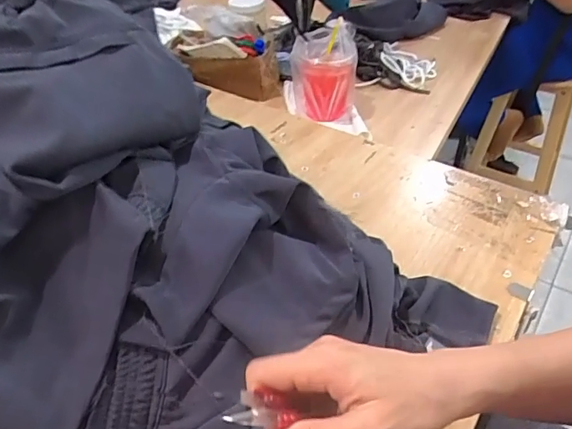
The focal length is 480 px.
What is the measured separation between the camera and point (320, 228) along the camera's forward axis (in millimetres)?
451

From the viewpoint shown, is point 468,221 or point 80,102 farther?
point 468,221

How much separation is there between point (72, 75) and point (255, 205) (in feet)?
0.613

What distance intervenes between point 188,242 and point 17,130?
15.4 centimetres

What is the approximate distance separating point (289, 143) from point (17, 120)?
0.522 metres

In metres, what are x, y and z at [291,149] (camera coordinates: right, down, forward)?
(0.011, -0.112, 0.842)

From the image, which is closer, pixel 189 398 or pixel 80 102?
pixel 189 398

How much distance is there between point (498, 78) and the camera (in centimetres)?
139.3

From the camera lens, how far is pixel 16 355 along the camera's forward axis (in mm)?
343

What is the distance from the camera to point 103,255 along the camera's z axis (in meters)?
0.377

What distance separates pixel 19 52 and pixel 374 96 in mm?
771

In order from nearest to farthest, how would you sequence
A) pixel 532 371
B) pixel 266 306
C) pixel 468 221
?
pixel 532 371, pixel 266 306, pixel 468 221

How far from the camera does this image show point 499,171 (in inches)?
67.95

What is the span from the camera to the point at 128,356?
358mm

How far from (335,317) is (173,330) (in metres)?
0.134

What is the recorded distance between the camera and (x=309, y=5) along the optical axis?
114.4 centimetres

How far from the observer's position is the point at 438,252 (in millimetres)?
642

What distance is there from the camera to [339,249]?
0.452 metres

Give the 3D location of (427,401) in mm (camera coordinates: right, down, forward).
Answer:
(75, 99, 253)

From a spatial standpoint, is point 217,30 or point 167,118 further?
point 217,30

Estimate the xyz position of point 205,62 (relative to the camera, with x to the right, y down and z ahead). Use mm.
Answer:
(-167, -316, 1013)

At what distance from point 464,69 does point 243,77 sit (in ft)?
1.657

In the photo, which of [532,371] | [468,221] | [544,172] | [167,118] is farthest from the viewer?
[544,172]
